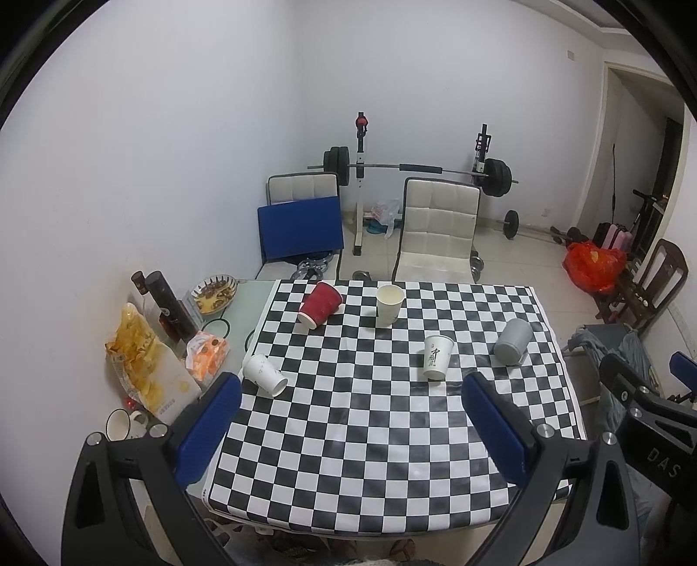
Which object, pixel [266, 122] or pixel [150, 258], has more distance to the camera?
Pixel [266, 122].
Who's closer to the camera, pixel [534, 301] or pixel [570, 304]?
Pixel [534, 301].
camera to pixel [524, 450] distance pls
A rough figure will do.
63 millimetres.
